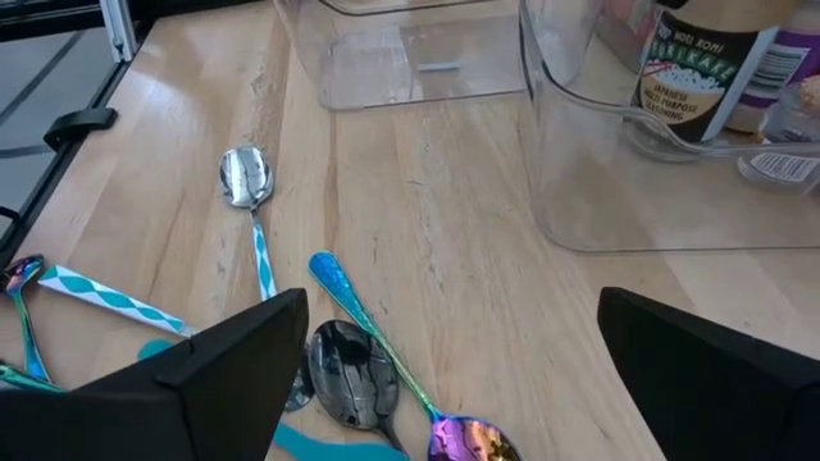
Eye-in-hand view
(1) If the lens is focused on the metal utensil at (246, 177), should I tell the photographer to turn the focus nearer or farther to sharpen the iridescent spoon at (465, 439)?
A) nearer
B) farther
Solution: A
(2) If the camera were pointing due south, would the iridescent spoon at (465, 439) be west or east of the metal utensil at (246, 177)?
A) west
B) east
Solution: A
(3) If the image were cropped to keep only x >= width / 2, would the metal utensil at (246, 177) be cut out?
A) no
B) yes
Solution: B
